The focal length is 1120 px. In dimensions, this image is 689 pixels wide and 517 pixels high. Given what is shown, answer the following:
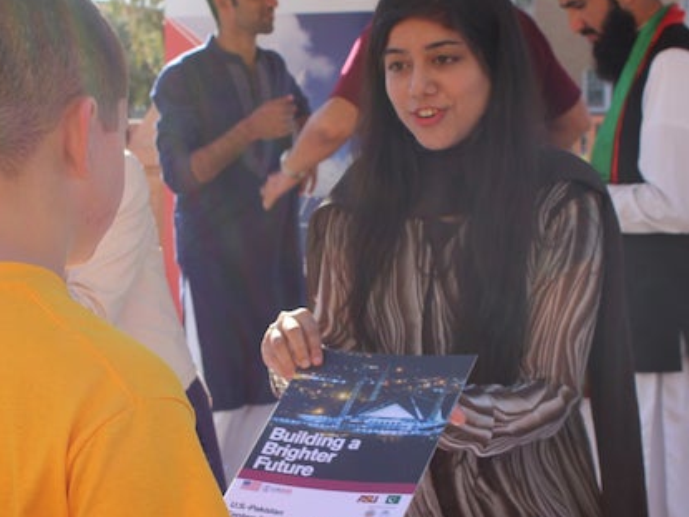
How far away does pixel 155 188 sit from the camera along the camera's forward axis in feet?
20.3

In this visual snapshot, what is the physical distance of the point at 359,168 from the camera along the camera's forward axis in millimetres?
1960

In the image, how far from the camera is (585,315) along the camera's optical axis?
1.69m

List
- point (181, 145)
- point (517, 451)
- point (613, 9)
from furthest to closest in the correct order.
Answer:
point (181, 145) → point (613, 9) → point (517, 451)

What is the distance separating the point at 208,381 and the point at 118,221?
6.07ft

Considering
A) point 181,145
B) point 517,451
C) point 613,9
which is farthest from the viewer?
point 181,145

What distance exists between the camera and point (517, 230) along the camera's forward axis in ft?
5.71

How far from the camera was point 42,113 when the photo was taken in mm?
925

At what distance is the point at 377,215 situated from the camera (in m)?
1.87

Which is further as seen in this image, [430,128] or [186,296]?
[186,296]

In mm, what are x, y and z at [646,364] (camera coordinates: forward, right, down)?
(3275, 872, 306)

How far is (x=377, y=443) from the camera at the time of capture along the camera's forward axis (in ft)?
4.47

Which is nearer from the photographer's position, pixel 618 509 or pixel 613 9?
pixel 618 509

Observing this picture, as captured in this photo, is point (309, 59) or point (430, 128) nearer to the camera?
point (430, 128)

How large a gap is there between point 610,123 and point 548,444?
69.0 inches

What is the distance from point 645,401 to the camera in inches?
130

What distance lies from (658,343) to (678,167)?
1.73 ft

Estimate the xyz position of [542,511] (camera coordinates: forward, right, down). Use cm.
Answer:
(167, 29, 37)

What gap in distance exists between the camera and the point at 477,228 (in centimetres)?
177

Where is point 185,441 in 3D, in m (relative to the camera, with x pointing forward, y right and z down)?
(0.87, -0.12, 0.14)

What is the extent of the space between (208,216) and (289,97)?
1.82 feet

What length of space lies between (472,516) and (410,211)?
50 cm

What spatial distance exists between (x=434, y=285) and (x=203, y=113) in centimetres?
247
